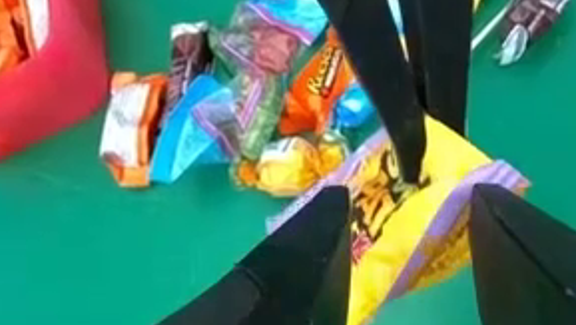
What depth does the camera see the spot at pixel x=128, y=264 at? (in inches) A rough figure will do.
14 inches, roughly.

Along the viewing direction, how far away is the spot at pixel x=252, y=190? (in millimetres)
It's about 355 millimetres away.

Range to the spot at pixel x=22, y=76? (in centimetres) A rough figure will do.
The camera is 39 centimetres from the spot at pixel x=22, y=76.

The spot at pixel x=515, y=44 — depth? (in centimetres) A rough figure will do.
31 centimetres from the camera.

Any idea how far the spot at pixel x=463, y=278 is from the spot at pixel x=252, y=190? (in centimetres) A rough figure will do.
My estimate is 12 centimetres.

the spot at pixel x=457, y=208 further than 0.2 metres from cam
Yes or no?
no

